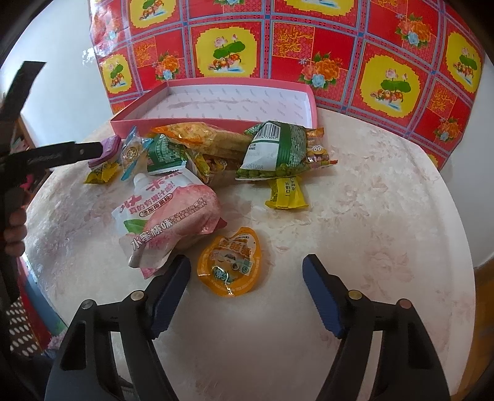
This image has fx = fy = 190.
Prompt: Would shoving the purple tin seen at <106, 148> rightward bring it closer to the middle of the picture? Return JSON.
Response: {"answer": "yes"}

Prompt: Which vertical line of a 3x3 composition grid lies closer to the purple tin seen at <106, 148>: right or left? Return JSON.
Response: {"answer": "left"}

